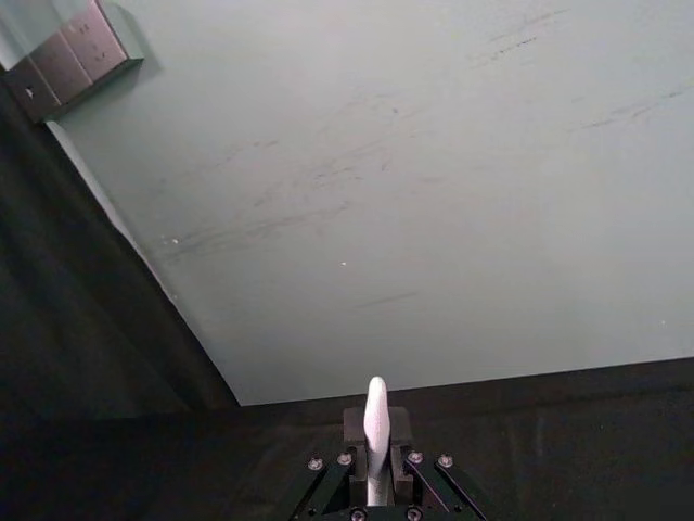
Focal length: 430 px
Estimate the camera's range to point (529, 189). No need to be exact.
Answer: 0.62 meters
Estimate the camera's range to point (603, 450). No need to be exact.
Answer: 0.31 meters
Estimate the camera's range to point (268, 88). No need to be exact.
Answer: 0.66 meters
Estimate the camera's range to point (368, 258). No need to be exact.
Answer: 0.75 meters
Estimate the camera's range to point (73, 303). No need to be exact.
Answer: 0.83 meters
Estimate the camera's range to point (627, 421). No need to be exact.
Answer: 0.32 meters
